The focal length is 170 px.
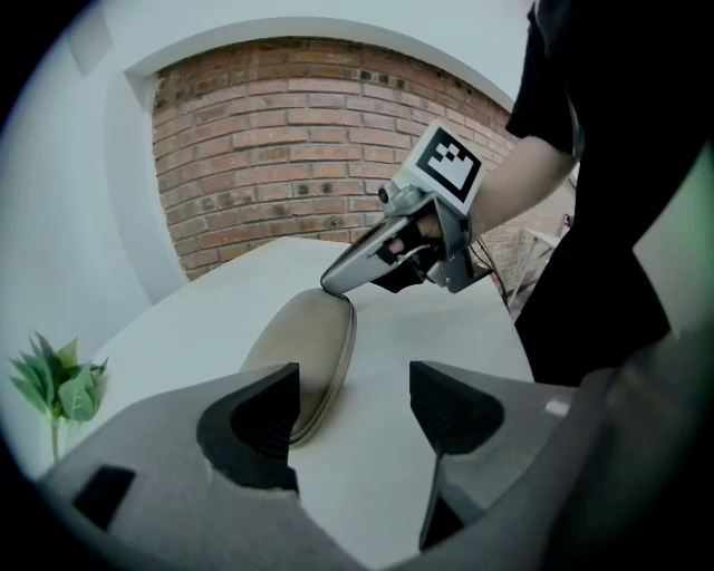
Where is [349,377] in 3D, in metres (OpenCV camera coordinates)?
(-0.007, 0.088, 0.144)

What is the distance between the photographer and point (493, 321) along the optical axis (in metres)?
0.196

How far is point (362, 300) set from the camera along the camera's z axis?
0.805ft

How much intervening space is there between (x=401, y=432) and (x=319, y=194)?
59.9 centimetres

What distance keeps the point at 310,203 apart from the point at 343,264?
1.510 feet

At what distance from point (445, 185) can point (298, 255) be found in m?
0.350

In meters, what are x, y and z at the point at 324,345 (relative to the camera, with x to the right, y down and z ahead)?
(-0.025, 0.047, 0.123)

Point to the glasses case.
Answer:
(300, 352)

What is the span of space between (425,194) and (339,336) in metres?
0.141

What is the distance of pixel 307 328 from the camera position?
0.133 meters

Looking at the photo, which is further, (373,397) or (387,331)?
(387,331)

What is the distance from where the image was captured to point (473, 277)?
0.165 m

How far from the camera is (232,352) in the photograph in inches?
6.22

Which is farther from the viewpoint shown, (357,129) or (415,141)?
(415,141)

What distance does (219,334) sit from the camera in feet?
0.588

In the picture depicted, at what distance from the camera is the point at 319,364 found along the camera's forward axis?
0.114m

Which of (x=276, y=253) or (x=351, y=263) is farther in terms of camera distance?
(x=276, y=253)

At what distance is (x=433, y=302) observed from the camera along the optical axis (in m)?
0.238
